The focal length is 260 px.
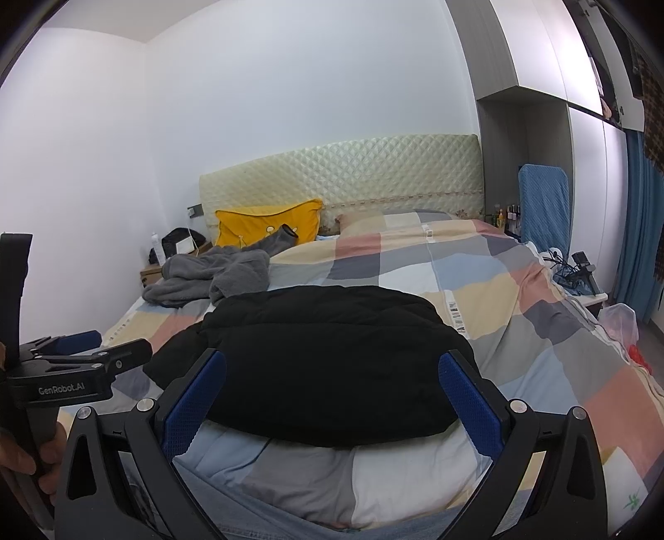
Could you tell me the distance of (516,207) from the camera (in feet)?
4.11

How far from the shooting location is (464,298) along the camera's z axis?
24.93 inches

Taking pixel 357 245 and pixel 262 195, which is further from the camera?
pixel 262 195

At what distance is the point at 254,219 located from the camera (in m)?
1.36

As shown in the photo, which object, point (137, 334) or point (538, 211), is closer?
point (137, 334)

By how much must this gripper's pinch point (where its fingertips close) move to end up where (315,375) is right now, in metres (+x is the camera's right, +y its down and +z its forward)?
(-0.021, 0.096, 0.196)

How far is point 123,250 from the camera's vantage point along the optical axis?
1.27 m

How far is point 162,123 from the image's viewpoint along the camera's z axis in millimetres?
1352

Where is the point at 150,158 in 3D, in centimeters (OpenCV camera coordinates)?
(-138.6, -91.6, 144.9)

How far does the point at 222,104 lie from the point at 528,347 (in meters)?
1.92

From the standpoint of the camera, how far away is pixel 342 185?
4.451ft

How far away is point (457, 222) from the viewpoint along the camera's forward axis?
1048 mm

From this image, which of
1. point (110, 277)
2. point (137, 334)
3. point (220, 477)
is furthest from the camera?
point (110, 277)

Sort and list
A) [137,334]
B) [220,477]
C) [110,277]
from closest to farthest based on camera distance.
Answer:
[220,477] < [137,334] < [110,277]

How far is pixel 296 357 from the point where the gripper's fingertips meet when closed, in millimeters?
235

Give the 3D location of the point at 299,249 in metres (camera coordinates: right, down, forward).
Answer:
(-0.124, -0.115, 1.053)

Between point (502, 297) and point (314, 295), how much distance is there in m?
0.51

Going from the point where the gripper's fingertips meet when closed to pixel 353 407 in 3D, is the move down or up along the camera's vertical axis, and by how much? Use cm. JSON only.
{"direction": "down", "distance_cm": 13.3}

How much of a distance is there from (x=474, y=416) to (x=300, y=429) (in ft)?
0.95

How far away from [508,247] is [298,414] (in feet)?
3.18

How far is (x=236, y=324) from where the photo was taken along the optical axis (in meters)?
0.43

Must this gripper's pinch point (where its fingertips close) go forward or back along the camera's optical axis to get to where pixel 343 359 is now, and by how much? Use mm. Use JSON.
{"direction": "forward", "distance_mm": 210}

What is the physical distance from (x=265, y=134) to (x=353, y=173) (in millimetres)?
607

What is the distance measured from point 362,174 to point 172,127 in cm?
143.5

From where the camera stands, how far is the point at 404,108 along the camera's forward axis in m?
1.20

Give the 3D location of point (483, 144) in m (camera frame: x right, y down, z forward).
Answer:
(0.897, -0.771, 1.146)
